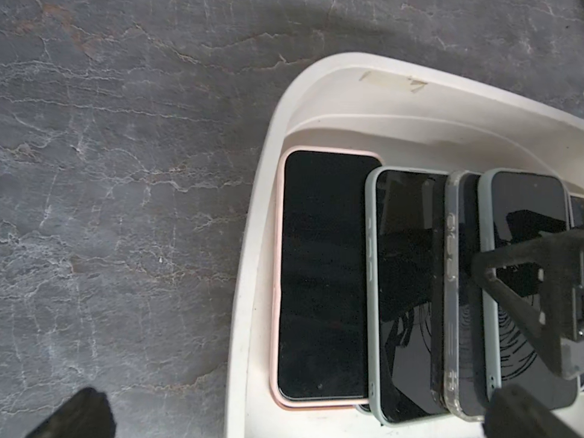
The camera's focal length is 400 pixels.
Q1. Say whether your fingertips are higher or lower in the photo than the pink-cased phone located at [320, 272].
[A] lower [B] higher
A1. A

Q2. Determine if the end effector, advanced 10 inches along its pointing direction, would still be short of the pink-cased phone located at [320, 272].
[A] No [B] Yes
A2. A

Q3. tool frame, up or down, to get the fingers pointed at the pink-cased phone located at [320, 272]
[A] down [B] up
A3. A

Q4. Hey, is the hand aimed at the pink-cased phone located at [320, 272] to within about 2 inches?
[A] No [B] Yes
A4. A

